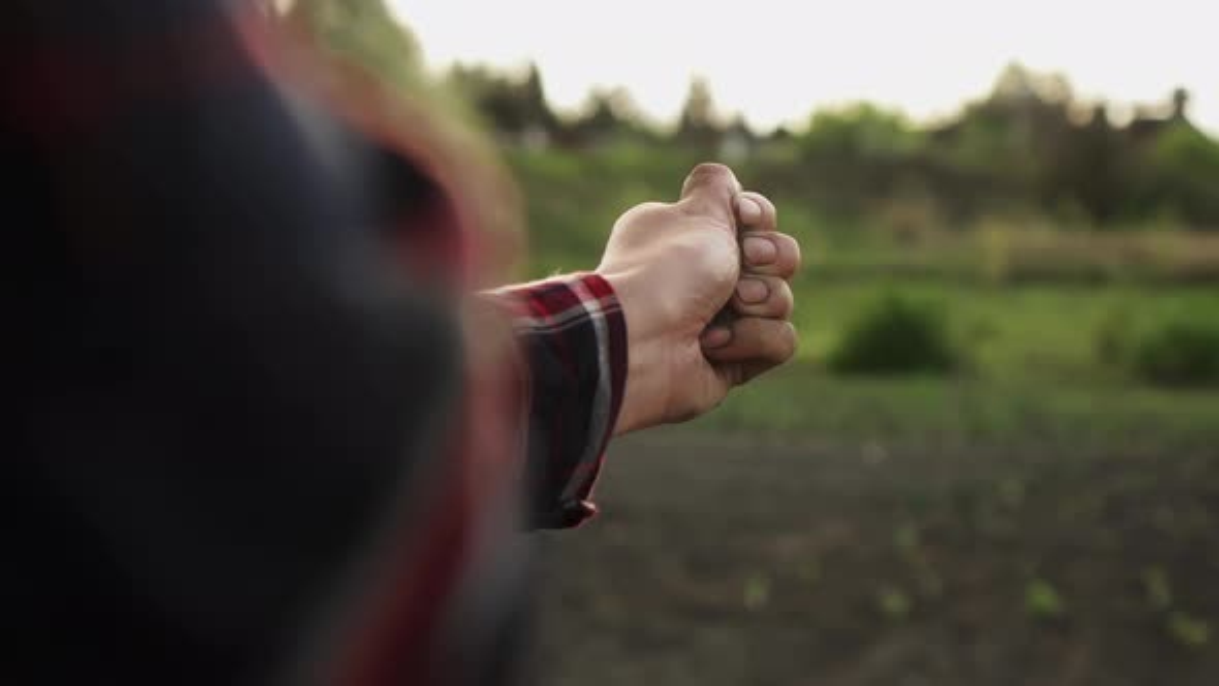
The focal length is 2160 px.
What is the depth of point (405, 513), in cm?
78.2
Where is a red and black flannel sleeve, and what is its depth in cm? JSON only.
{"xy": [567, 389], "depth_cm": 97.0}
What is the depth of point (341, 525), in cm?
76.8
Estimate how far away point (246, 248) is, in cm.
74.8
